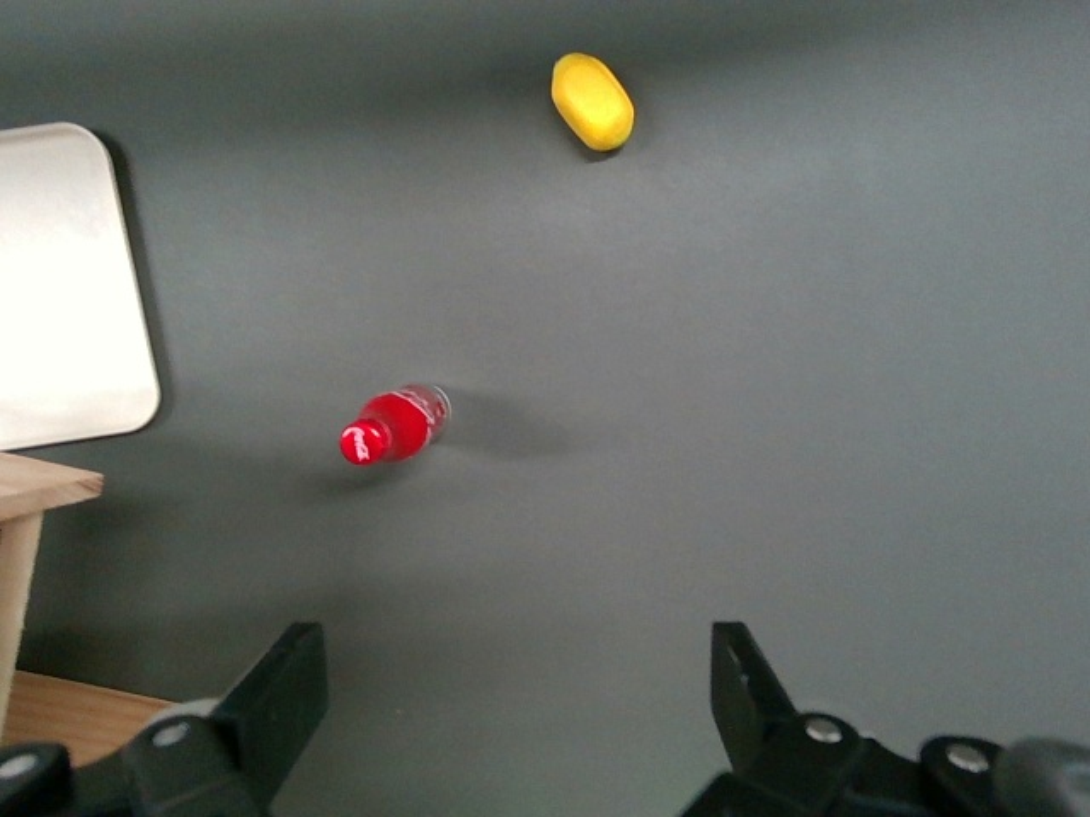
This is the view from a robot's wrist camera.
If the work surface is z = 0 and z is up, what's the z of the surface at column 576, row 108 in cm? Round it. 3 centimeters.
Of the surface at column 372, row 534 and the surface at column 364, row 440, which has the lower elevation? The surface at column 372, row 534.
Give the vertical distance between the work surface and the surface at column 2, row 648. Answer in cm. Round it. 21 centimeters.
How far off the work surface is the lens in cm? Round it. 60 centimeters.
